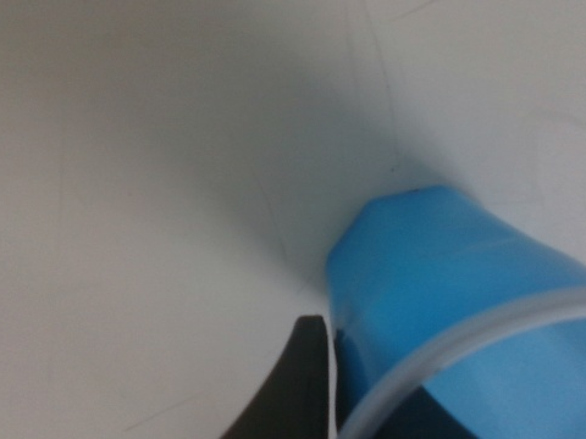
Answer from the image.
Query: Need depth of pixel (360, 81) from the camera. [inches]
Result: 4.8 in
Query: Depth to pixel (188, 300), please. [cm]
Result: 14.0 cm
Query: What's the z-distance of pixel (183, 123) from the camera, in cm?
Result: 12.5 cm
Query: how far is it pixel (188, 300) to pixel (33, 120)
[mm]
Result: 54 mm
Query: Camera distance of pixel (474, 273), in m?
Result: 0.130 m
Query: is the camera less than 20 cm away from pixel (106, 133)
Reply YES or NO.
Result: YES
